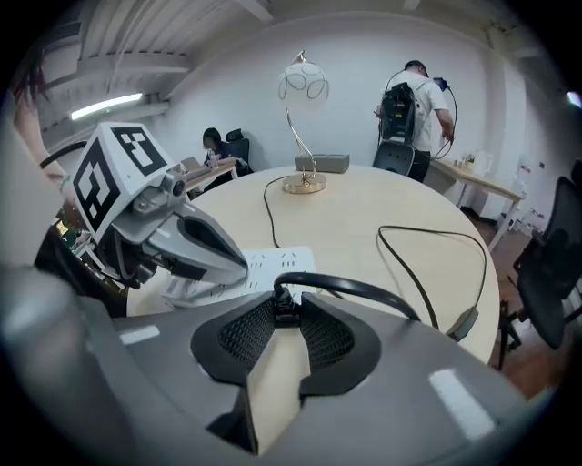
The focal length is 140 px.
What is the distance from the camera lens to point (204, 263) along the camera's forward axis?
0.108 m

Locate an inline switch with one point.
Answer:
[463,321]

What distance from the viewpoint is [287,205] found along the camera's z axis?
0.355m

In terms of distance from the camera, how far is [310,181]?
0.420m

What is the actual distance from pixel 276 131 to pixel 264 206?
176.4cm

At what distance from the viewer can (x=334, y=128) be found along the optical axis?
1374 millimetres

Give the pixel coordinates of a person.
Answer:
(415, 110)

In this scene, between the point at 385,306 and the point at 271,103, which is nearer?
the point at 385,306

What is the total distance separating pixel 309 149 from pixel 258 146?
75.7 centimetres

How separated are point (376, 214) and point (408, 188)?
0.793 ft

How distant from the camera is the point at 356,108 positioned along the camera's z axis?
1.160m

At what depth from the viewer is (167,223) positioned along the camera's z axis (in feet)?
0.334

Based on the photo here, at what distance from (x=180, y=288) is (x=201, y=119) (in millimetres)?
2898

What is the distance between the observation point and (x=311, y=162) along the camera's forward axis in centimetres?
56.3

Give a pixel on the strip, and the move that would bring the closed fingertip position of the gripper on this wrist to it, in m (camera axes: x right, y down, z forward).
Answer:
(273, 265), offset (-0.015, -0.009, 0.056)

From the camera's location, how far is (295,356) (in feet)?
0.343

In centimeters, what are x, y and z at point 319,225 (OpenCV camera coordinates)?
(5.6, -0.8, 26.8)

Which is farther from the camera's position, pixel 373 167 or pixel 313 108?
pixel 313 108

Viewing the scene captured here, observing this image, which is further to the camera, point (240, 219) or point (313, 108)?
point (313, 108)

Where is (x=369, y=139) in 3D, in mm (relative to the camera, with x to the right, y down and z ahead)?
(916, -1050, 1307)
